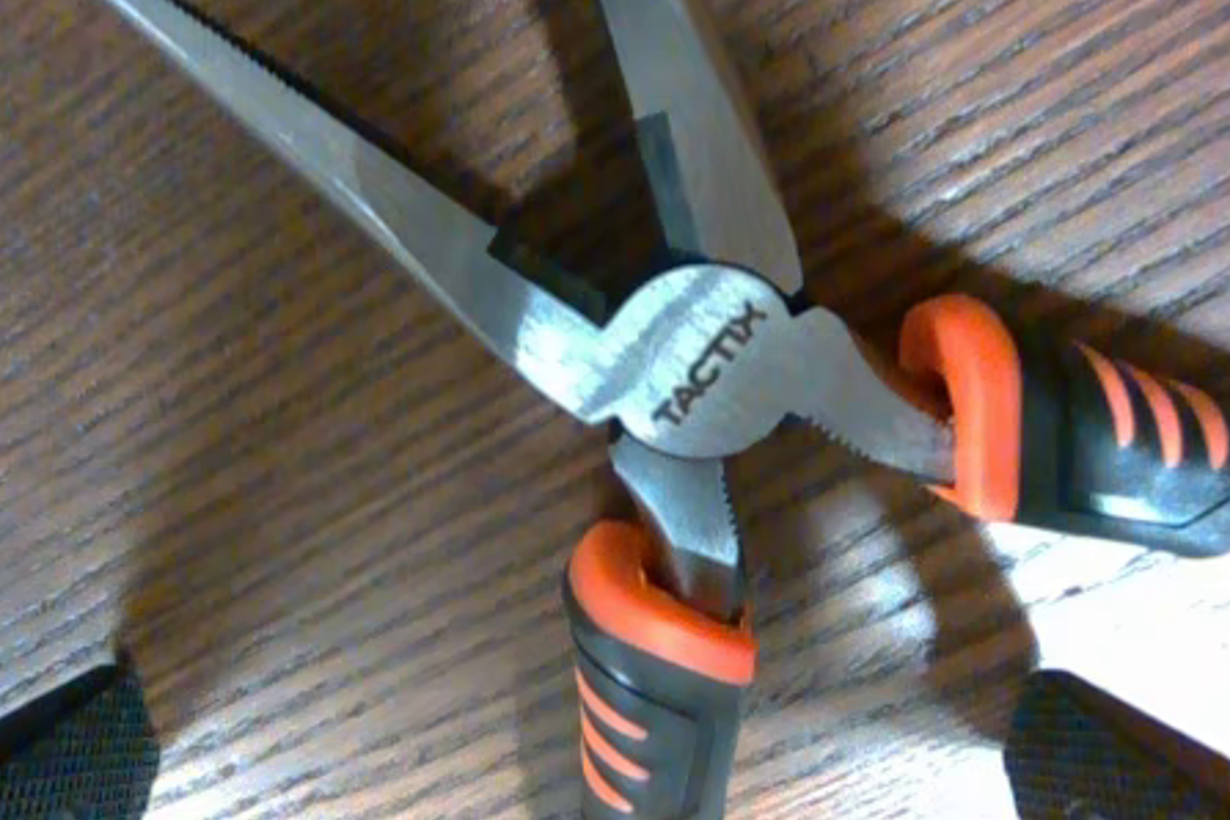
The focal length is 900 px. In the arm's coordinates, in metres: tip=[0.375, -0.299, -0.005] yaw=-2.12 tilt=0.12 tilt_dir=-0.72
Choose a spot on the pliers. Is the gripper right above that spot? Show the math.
Pliers: pixel (1069, 444)
Where the gripper would land: (573, 715)
Offset right in the image ~ 0.038 m
Offset up in the image ~ 0.037 m
Image right, in the arm's axes = (cos(yaw), sin(yaw)) = (cos(-2.12), sin(-2.12)) = (-0.522, -0.853)
Image up, in the arm's axes = (-sin(yaw), cos(yaw)) = (0.853, -0.522)
Move = offset right * image right + offset up * image up = 0.038 * (-0.522, -0.853) + 0.037 * (0.853, -0.522) = (0.012, -0.052) m
Goal = tip + move = (0.375, -0.299) + (0.012, -0.052) = (0.387, -0.351) m
Length of the move = sqrt(0.012**2 + (-0.052)**2) = 0.053 m
Lined up (within 0.02 m)? 0.053 >= 0.02, so no
